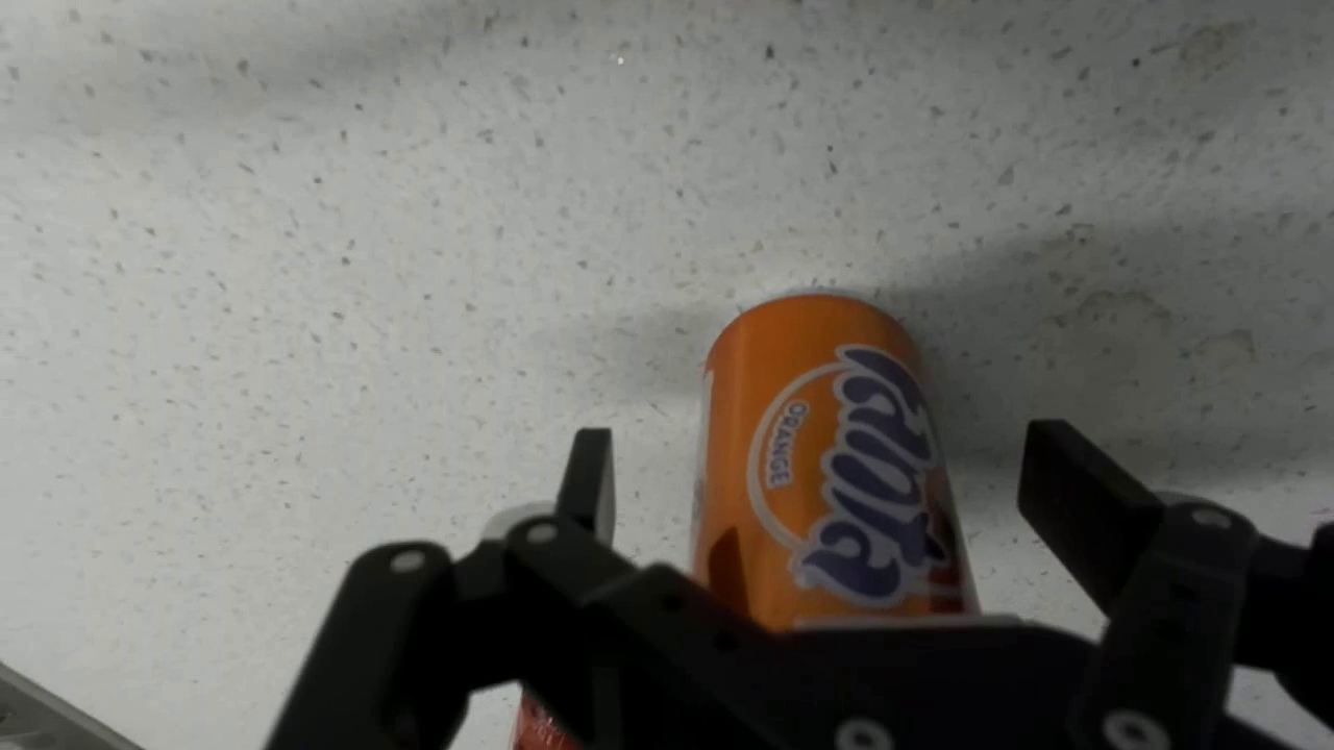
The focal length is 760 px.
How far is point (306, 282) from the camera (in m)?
0.200
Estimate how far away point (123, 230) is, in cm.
19.5
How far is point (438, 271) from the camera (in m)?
0.192
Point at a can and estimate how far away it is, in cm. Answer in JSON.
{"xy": [826, 548], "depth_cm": 13.0}
